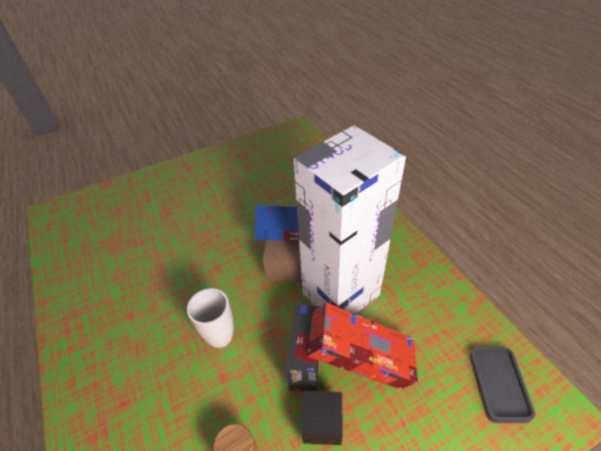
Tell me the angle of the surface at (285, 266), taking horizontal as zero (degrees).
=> 89
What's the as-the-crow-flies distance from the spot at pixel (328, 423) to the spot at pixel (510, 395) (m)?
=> 0.215
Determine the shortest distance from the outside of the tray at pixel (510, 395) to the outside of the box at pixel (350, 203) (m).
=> 0.131
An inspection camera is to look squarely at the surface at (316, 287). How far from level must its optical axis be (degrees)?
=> 0
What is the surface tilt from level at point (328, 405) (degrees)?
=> 0
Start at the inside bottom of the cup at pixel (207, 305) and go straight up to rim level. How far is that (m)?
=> 0.068
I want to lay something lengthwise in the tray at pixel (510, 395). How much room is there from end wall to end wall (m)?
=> 0.077
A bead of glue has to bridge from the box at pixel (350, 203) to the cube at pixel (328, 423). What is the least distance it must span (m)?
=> 0.095
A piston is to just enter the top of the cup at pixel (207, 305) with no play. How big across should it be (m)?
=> 0.043
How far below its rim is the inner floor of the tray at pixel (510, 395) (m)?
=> 0.008
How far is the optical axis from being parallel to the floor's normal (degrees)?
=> 42
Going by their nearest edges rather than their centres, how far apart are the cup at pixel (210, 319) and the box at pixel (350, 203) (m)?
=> 0.100
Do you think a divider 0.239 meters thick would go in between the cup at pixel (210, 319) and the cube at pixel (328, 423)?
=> no
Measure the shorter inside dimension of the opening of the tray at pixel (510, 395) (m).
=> 0.043
